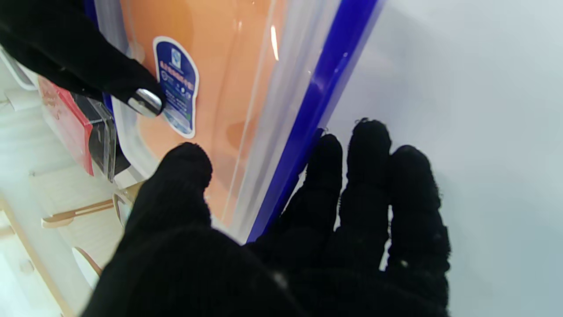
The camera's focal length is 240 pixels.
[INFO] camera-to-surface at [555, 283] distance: 0.13 m
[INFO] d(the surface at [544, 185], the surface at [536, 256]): 0.04 m
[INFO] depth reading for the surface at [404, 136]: 0.14 m
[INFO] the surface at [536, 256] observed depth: 0.13 m
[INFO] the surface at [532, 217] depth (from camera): 0.12 m
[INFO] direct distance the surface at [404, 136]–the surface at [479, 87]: 0.04 m
